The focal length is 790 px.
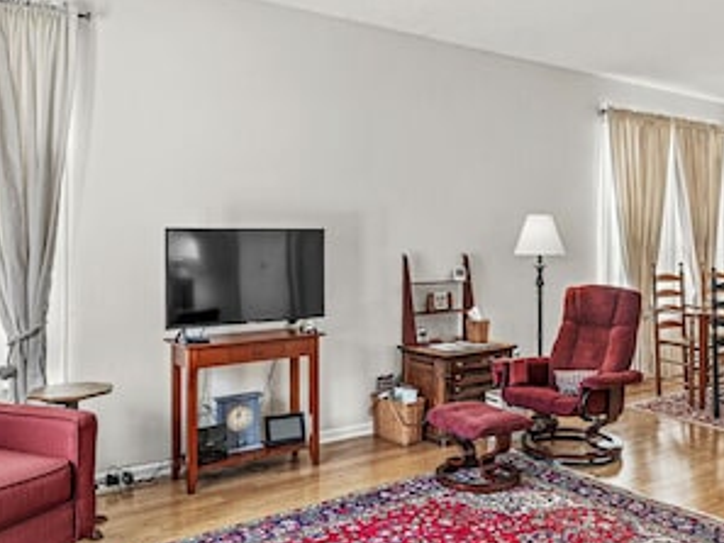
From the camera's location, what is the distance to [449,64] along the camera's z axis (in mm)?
5709

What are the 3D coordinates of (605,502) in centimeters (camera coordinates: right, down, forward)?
(121, 114, 385)

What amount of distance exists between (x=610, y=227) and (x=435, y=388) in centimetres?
265

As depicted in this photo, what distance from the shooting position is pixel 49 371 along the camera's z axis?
4292mm

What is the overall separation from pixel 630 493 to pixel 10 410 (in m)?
2.91

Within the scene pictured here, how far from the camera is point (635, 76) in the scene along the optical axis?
6707 millimetres

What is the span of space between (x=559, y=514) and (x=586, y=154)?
3.73m

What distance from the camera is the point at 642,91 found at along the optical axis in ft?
23.1

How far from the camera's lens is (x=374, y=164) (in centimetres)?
535

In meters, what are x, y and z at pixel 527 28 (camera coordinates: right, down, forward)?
(1.12, -1.64, 5.17)

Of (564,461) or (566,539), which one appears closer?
(566,539)

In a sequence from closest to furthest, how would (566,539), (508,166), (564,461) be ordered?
(566,539), (564,461), (508,166)

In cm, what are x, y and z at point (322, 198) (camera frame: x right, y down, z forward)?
(-23, -47, 514)

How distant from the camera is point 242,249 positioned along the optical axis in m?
4.53

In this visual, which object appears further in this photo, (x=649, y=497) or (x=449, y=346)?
(x=449, y=346)

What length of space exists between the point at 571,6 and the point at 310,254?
2.17m

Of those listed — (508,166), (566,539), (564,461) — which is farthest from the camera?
(508,166)

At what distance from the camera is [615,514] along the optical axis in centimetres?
368

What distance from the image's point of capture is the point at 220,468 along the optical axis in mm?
4517

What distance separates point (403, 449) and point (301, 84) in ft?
7.78

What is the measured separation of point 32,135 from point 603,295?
11.5 ft

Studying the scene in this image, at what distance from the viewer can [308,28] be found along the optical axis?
5.01 metres

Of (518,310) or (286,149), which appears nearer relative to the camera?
(286,149)
